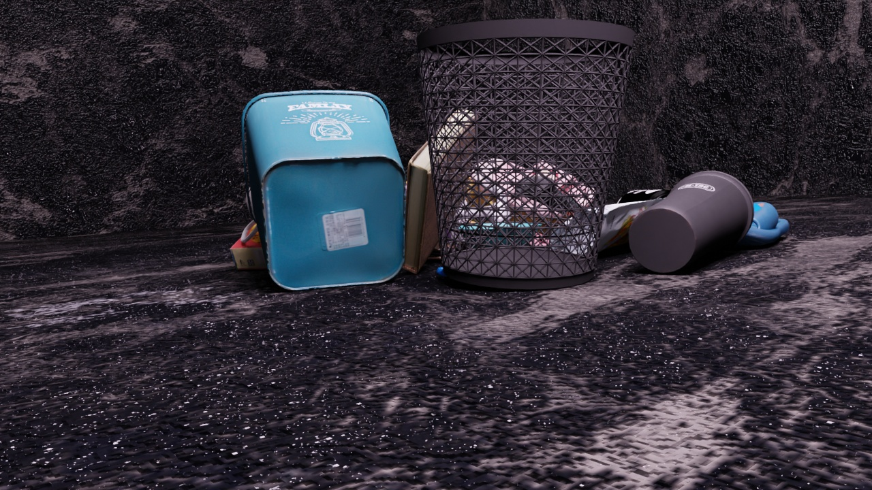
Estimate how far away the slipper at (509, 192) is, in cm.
104.2
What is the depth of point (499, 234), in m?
0.861
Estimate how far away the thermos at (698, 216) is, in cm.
73.7
